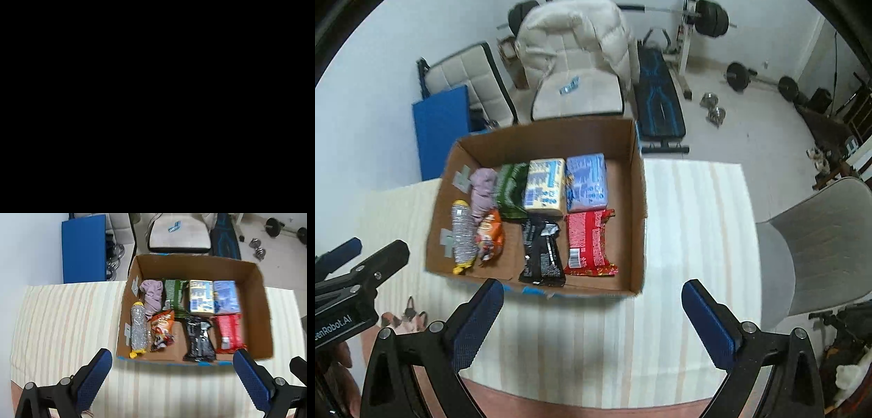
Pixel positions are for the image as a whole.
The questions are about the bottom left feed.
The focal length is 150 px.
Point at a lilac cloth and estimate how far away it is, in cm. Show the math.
Position in the image: (150, 293)
Endpoints: (151, 279), (151, 315)
Apparent size = 315 - 279 = 36 px
Actual size ≈ 9.7 cm
Depth = focal length × actual size / apparent size = 150 × 9.7 / 36 = 40.4 cm
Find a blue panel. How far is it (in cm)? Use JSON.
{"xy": [82, 247], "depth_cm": 71.9}
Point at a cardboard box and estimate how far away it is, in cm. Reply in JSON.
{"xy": [261, 315], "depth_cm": 32.8}
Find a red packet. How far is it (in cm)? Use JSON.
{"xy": [230, 332], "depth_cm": 35.1}
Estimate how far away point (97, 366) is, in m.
0.088
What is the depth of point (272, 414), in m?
0.045
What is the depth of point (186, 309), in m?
0.380
